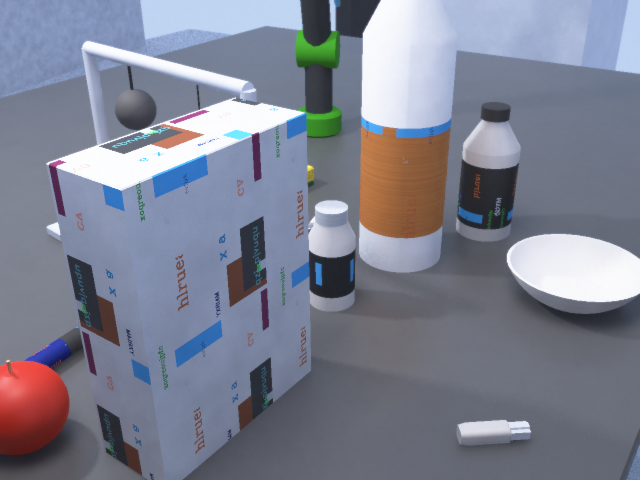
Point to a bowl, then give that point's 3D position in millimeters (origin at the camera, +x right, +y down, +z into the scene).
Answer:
[575,272], at (259, 33, 714)

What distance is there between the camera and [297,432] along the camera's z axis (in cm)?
52.3

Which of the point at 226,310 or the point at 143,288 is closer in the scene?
the point at 143,288

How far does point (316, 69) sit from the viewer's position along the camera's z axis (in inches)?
41.66

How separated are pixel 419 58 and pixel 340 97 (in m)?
0.675

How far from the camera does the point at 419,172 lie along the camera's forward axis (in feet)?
2.225

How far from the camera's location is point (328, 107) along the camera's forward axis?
109.2 centimetres

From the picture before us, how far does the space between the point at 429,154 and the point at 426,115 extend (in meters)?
0.040

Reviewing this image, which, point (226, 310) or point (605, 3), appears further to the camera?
point (605, 3)

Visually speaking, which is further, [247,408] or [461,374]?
[461,374]

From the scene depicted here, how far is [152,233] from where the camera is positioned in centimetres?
39.6

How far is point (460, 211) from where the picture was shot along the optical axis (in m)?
0.794

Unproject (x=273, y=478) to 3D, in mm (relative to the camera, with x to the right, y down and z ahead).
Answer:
(-32, 163, 483)

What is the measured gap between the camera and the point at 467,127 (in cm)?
113.6

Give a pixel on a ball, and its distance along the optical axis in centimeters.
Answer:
[135, 109], 72.2 centimeters

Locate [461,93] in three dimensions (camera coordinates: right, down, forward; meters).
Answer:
(0.262, -0.272, 1.308)

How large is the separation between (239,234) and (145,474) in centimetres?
17.8

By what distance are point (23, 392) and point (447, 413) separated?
306 millimetres

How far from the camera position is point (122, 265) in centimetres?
39.7
